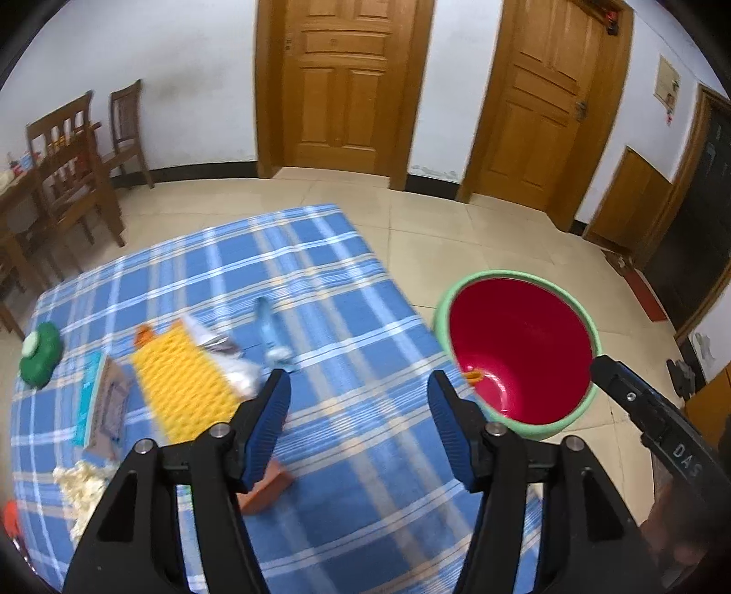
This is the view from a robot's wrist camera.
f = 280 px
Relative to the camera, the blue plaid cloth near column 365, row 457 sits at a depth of 18.4 cm.
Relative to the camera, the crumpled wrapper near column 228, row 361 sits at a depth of 18.3 cm.
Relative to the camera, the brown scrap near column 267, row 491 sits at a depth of 13.4 cm.
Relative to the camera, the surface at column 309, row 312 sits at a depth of 27.0 cm.
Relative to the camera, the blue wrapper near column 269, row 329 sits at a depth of 24.7 cm.
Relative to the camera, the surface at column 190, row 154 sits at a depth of 153.2 cm.
